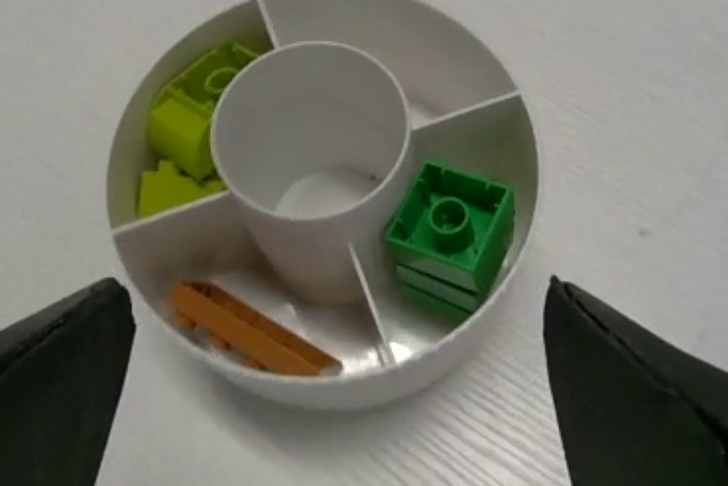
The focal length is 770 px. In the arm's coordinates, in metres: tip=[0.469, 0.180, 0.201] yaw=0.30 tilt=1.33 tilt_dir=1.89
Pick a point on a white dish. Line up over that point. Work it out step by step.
White dish: pixel (213, 252)
Spot straight below the gripper: (374, 447)
Error right in the image ≈ -0.058 m
Error up in the image ≈ 0.061 m
Image right, in the arm's axes = (cos(yaw), sin(yaw)) = (cos(0.30), sin(0.30)) = (0.955, 0.296)
Image up, in the arm's axes = (-sin(yaw), cos(yaw)) = (-0.296, 0.955)
Move = error right * image right + error up * image up = -0.058 * (0.955, 0.296) + 0.061 * (-0.296, 0.955) = (-0.073, 0.041) m
Goal = tip + move = (0.469, 0.180) + (-0.073, 0.041) = (0.396, 0.221) m
Length of the move = sqrt((-0.073)^2 + 0.041^2) = 0.084 m
Lined up before moving (within 0.02 m)? 0.084 >= 0.02, so no
